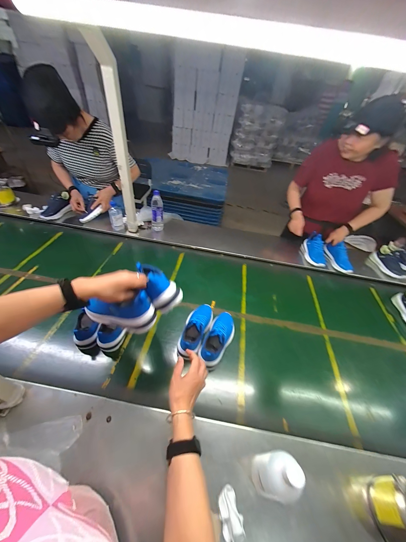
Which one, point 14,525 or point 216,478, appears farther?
point 216,478

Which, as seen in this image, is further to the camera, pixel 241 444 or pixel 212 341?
pixel 212 341

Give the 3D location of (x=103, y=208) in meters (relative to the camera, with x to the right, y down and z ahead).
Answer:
(-0.582, -0.364, 1.183)

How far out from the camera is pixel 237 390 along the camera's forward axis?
0.665 meters

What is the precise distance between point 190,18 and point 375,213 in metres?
1.291

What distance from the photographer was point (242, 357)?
750mm

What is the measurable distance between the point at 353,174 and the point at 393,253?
1.704ft

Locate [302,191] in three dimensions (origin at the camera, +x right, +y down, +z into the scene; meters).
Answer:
(0.612, -0.486, 1.236)

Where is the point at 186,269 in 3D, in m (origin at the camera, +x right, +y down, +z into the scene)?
(-0.087, -0.006, 1.094)

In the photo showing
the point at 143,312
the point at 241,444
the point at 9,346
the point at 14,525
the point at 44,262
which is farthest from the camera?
the point at 44,262

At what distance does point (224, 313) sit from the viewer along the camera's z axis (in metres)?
0.830

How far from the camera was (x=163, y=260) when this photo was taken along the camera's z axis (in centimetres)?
109.7

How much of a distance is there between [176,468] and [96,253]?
104.3 centimetres

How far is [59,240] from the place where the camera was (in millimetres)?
1114

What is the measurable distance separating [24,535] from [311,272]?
1.241 meters

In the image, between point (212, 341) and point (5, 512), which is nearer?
point (5, 512)

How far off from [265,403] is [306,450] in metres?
0.143

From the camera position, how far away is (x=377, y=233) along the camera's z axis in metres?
1.931

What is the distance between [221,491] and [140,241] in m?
1.056

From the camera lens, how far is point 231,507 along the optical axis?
453 mm

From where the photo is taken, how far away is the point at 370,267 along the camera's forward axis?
48.88 inches

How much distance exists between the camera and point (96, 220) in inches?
47.39

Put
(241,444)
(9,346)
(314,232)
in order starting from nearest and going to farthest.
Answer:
(241,444)
(9,346)
(314,232)
